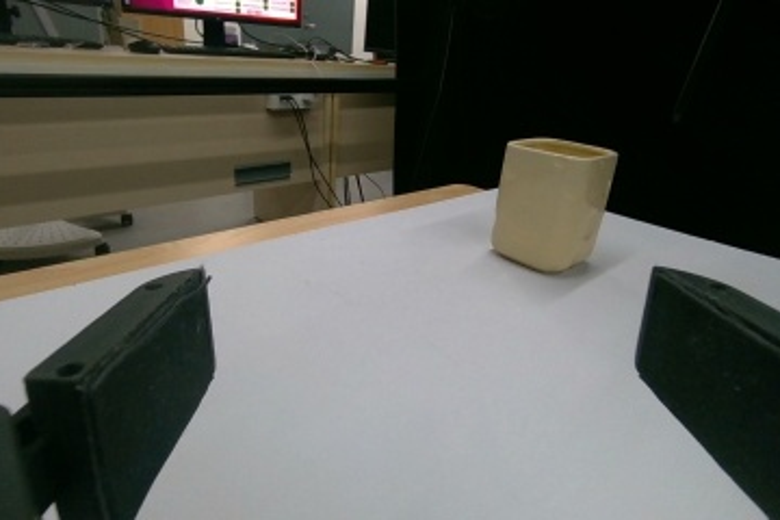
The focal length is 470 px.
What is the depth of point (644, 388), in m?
0.289
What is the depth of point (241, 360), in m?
0.292
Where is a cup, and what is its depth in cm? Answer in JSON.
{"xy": [553, 202], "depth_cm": 40.5}
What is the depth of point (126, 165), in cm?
131.5
